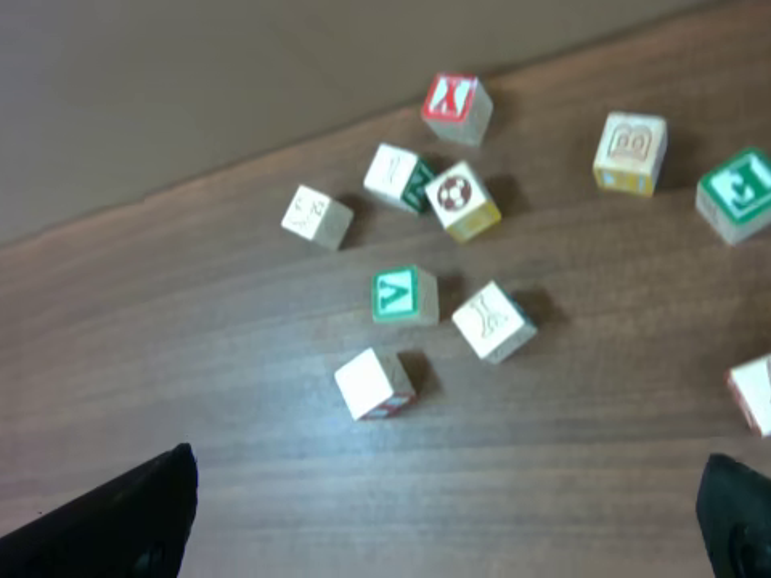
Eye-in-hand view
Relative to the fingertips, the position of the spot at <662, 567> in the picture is lower.
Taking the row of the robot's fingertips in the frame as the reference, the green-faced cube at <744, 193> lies above it.
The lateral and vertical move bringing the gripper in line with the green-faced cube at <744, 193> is 0.135 m to the right and 0.012 m up.
